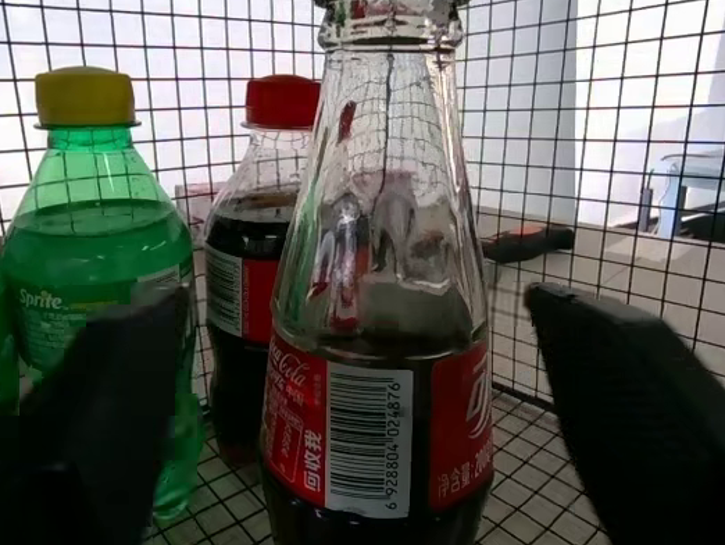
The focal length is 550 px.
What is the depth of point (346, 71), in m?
0.111
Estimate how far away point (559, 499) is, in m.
0.209
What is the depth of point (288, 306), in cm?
11.8
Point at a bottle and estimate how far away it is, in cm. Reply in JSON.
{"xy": [374, 440], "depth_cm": 10.5}
